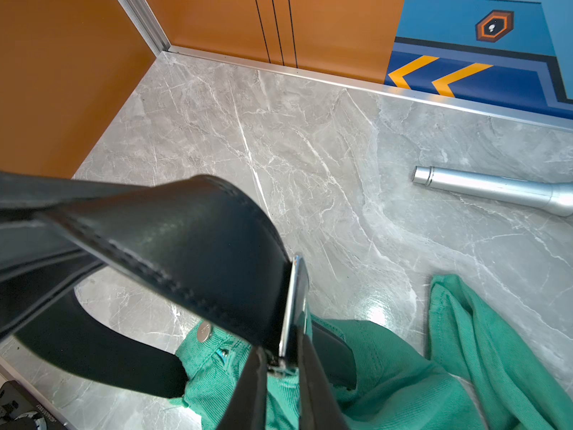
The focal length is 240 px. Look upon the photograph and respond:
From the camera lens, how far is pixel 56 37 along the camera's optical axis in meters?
0.47

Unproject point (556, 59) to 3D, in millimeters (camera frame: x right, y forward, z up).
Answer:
(411, 368, 221)

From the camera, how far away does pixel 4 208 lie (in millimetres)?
60

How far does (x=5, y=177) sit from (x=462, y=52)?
56.7cm

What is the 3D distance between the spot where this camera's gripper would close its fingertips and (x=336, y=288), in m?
0.30

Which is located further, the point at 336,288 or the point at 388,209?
the point at 388,209

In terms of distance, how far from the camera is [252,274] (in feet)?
0.26

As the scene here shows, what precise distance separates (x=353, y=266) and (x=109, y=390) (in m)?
0.43

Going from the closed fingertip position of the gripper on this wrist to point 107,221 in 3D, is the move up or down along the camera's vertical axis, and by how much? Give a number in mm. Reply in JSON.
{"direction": "up", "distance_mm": 47}

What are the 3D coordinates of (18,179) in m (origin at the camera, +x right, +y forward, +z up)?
(-0.071, 0.062, 0.009)

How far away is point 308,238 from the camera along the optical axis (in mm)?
412

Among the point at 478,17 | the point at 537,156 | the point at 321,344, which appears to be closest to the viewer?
the point at 321,344

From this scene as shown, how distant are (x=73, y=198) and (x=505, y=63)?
58.4 cm

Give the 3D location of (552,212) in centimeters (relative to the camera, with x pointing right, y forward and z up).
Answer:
(38.2, 35.2, 0.4)

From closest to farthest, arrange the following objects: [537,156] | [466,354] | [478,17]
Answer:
[466,354] → [478,17] → [537,156]

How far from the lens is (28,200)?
0.204ft

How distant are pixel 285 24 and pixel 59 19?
1.497ft

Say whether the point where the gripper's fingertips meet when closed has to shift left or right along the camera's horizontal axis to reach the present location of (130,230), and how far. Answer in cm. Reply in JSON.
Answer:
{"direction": "left", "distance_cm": 3.9}

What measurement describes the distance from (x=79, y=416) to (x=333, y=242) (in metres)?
0.47

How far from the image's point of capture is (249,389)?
6.8 cm

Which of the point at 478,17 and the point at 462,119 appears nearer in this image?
the point at 478,17

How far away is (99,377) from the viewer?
159 millimetres

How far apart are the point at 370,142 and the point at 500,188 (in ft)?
0.67

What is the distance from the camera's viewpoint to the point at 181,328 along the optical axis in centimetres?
39.6

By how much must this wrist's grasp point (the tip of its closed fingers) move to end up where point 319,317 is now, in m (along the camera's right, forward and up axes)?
(0.051, 0.272, -0.095)

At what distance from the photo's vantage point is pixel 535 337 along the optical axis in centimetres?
32.4

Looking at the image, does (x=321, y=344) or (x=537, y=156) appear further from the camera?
(x=537, y=156)
